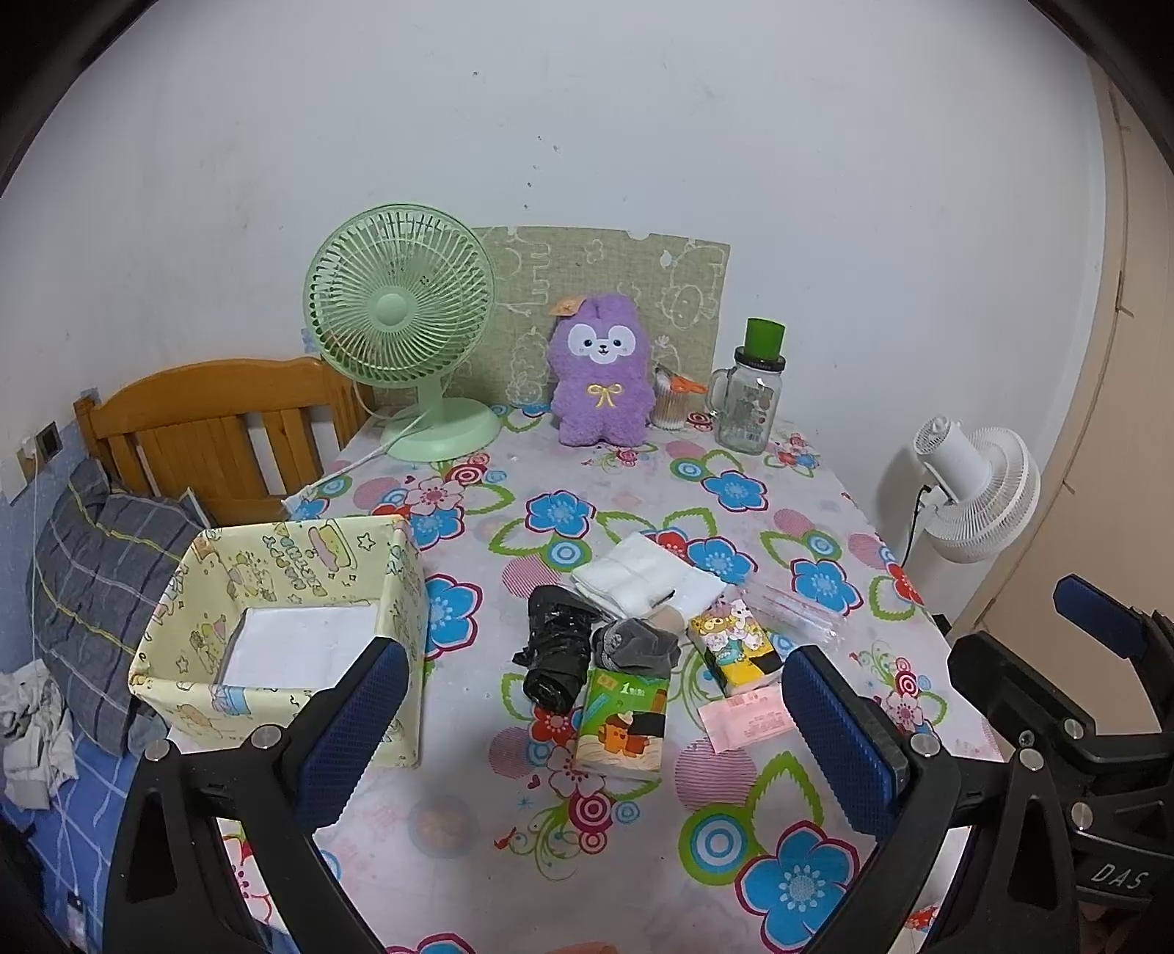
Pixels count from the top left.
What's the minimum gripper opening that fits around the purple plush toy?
12.4 centimeters

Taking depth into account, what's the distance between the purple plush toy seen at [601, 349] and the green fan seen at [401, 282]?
27.6 centimeters

